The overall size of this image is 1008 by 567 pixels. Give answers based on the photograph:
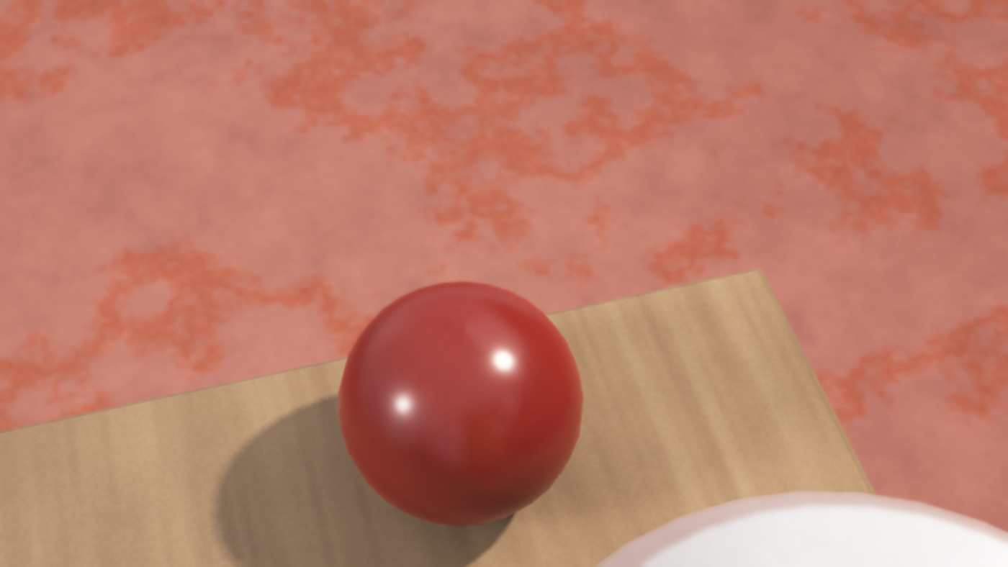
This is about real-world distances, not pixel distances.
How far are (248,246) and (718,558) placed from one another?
4.082 feet

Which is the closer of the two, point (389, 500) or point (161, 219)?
point (389, 500)

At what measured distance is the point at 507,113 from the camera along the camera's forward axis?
1.46 m

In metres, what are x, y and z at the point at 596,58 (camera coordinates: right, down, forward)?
(0.093, -0.227, 1.511)

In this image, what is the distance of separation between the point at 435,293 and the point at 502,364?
1.9 centimetres

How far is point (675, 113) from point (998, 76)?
331mm

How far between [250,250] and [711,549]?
4.069 ft

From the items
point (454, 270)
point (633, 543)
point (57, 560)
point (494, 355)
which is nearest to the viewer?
point (633, 543)

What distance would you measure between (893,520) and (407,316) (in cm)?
13.0

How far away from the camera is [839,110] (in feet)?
4.81

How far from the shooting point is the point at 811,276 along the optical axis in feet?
4.36

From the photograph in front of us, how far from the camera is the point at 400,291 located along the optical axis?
4.316 feet

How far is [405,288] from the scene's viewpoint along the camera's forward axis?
1.32 metres

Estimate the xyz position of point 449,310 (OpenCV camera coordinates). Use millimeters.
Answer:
(-9, 4, 250)

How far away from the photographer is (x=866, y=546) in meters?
0.13

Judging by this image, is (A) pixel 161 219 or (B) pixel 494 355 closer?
(B) pixel 494 355

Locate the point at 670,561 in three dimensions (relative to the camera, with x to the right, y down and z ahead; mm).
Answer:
(14, 24, 130)

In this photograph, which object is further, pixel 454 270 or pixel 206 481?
pixel 454 270

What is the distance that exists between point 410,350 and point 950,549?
12.8 cm

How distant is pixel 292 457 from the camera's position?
0.923 ft

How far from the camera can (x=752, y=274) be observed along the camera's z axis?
1.020ft

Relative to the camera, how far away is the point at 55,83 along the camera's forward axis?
4.869ft

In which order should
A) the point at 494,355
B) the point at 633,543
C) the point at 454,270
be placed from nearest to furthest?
the point at 633,543 → the point at 494,355 → the point at 454,270
